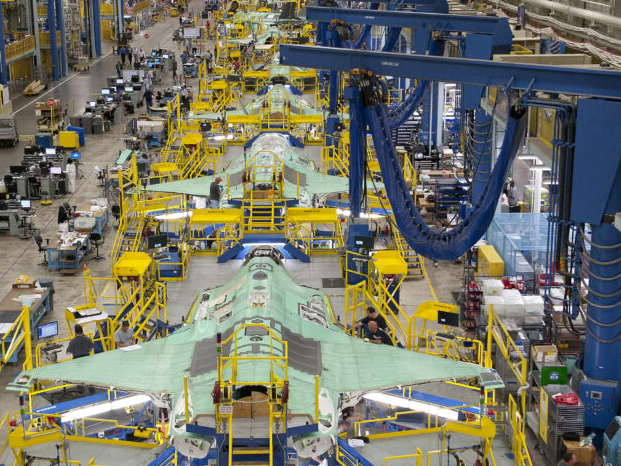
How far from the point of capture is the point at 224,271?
93.0ft

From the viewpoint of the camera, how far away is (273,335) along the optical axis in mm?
18414

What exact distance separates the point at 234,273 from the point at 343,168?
1239cm

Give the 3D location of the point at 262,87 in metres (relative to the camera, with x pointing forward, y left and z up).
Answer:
(54.41, 2.65, 8.00)

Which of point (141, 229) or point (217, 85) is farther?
point (217, 85)

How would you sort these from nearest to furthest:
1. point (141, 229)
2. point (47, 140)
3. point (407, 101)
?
point (141, 229) → point (407, 101) → point (47, 140)

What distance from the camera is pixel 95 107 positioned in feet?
190

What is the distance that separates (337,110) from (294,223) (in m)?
19.1

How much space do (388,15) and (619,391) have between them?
59.4 feet

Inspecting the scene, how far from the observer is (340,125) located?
141 ft

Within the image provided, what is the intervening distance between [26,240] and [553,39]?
800 inches

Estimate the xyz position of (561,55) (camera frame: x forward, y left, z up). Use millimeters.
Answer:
(25086, -6301, 4456)

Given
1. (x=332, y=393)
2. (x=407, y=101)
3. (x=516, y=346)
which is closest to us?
(x=332, y=393)

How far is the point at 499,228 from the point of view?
1255 inches

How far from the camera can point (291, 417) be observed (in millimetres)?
16799

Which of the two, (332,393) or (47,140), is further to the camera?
(47,140)

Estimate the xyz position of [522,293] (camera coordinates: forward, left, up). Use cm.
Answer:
(2843, -608, -174)

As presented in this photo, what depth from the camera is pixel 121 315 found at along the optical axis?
25095 millimetres

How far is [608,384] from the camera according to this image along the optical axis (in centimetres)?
1998

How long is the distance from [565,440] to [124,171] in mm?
25075

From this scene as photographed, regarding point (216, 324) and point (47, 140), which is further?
point (47, 140)

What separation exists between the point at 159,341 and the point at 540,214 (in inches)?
598

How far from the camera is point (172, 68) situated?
75.6 m
